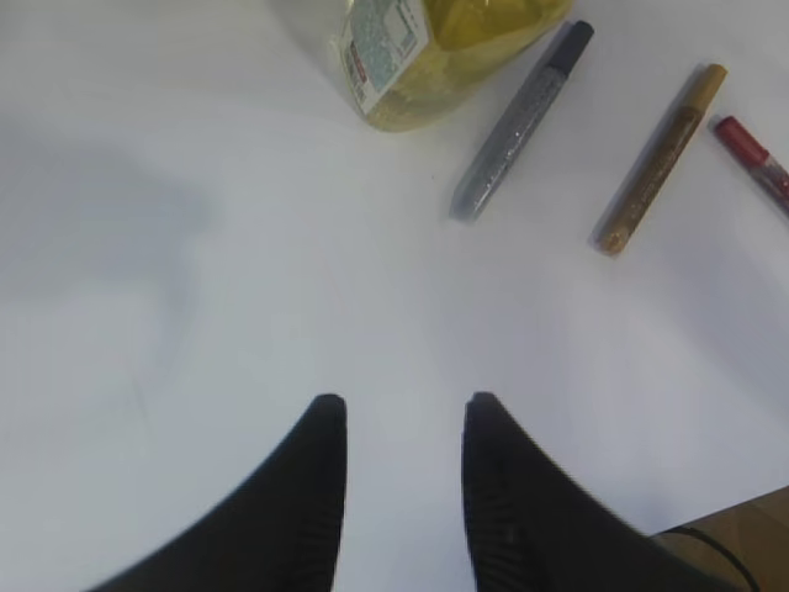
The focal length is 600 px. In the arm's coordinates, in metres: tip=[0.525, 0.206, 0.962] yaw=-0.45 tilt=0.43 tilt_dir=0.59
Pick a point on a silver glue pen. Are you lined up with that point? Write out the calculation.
Silver glue pen: pixel (538, 93)
Where the gripper would land: (314, 336)
Offset right in the picture ≈ 0.119 m
Offset up in the picture ≈ 0.131 m
Picture right, in the arm's axes = (cos(yaw), sin(yaw)) = (cos(-0.45), sin(-0.45)) = (0.900, -0.435)
Picture up, in the arm's axes = (-sin(yaw), cos(yaw)) = (0.435, 0.900)
Move = offset right × picture right + offset up × picture up = 0.119 × (0.900, -0.435) + 0.131 × (0.435, 0.900) = (0.164, 0.066) m
New position = tip + move = (0.525, 0.206) + (0.164, 0.066) = (0.689, 0.272) m
Length of the move = √(0.164² + 0.066²) = 0.177 m
Lined up (within 0.02 m)? 0.177 ≥ 0.02, so no
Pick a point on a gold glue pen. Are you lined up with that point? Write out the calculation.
Gold glue pen: pixel (656, 169)
Where the gripper would land: (314, 336)
Offset right in the picture ≈ 0.193 m
Offset up in the picture ≈ 0.093 m
Picture right, in the arm's axes = (cos(yaw), sin(yaw)) = (cos(-0.45), sin(-0.45)) = (0.900, -0.435)
Picture up, in the arm's axes = (-sin(yaw), cos(yaw)) = (0.435, 0.900)
Move = offset right × picture right + offset up × picture up = 0.193 × (0.900, -0.435) + 0.093 × (0.435, 0.900) = (0.214, 0.000) m
New position = tip + move = (0.525, 0.206) + (0.214, 0.000) = (0.739, 0.206) m
Length of the move = √(0.214² + 0.000²) = 0.214 m
Lined up (within 0.02 m)? 0.214 ≥ 0.02, so no
